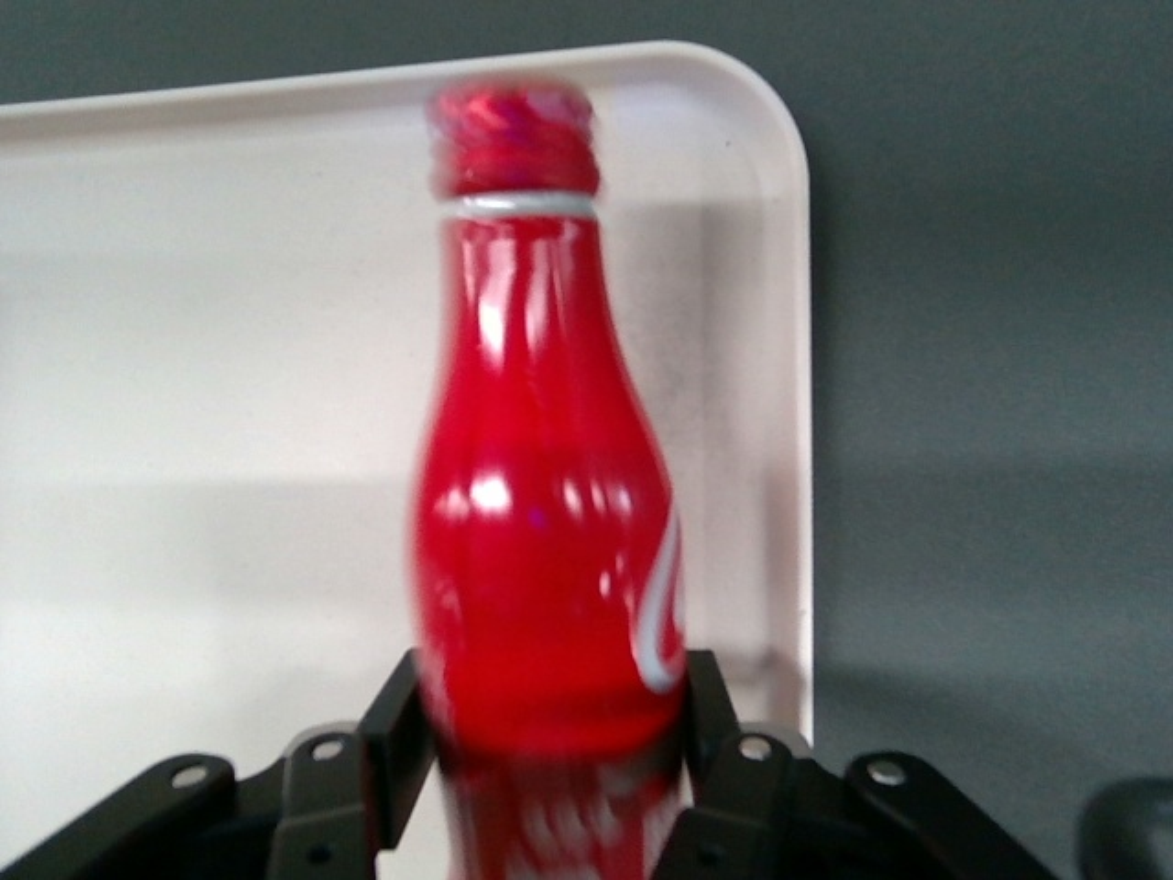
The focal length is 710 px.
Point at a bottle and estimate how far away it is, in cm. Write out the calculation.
Pixel: (543, 532)
Edges: (417, 486), (668, 474)
Size in pixels = √((668 - 417)² + (486 - 474)²) = 251 px
Physical size ≈ 4.5 cm
Depth = focal length · physical size / size in pixels = 710 · 4.5 / 251 = 12.7 cm
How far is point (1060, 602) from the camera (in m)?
0.172
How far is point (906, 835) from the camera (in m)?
0.086
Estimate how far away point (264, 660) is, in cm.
20.1
